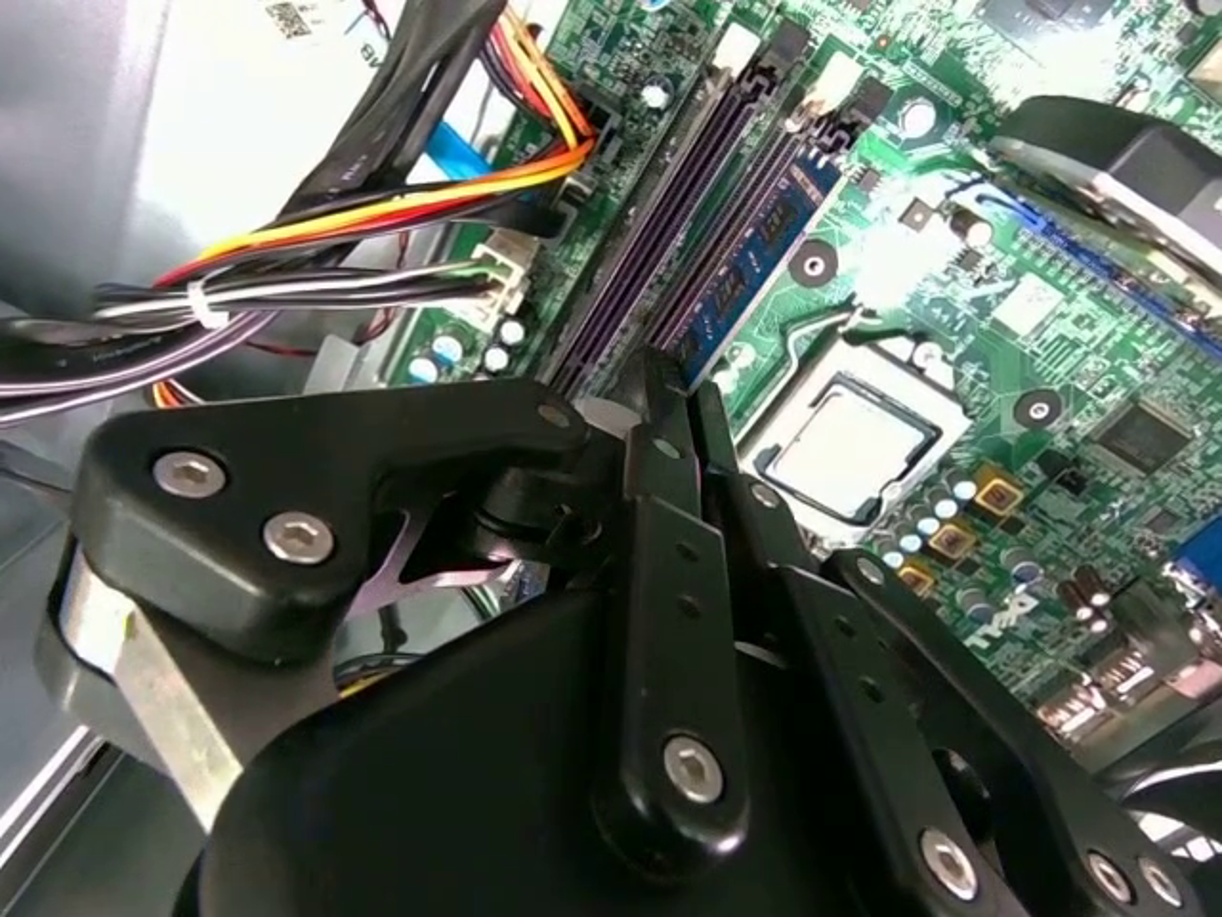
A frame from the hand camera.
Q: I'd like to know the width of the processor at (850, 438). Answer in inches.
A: 1.4 in
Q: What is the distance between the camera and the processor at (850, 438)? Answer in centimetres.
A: 20.6 cm
